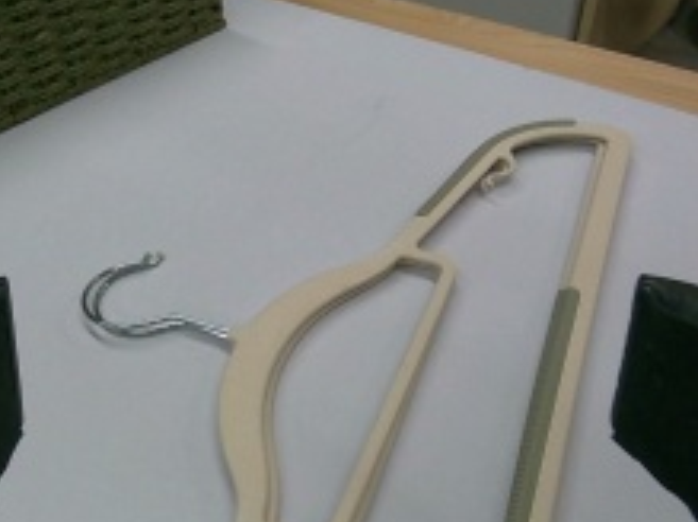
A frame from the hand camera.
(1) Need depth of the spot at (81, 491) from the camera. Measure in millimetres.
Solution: about 236 mm
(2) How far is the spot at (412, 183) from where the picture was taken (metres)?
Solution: about 0.377 m
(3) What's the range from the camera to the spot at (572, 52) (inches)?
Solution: about 20.8 in
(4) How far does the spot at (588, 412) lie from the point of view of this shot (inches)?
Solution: about 10.5 in
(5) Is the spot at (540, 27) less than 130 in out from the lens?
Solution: yes
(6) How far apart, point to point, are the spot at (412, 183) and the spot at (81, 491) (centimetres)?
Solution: about 22.7 cm
